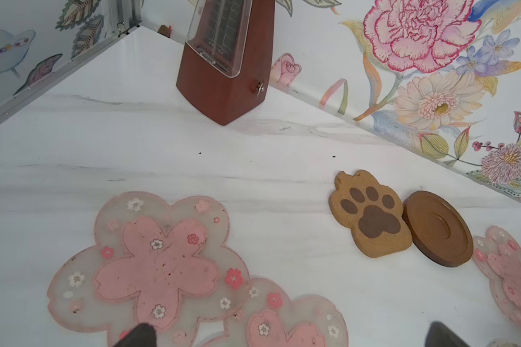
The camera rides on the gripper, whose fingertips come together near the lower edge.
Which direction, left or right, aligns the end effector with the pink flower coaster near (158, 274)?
Left!
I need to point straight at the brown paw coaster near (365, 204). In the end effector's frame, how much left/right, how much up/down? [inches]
Shift 4.1 inches right and 4.2 inches down.
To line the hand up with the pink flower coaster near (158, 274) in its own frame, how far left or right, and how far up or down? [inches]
You'd move 4.5 inches left and 3.6 inches down.
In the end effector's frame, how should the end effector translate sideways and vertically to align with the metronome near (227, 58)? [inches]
Shift 2.8 inches left and 2.4 inches up.
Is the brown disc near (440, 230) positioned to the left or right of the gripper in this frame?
Looks like right.
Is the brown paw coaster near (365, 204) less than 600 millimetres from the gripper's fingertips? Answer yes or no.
yes
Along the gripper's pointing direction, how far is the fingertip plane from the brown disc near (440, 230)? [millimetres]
261 millimetres ahead.
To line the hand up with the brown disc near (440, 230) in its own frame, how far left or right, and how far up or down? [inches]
Go 8.5 inches right and 5.8 inches down.
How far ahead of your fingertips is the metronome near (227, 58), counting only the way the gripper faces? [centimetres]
29.8 centimetres from the fingertips.
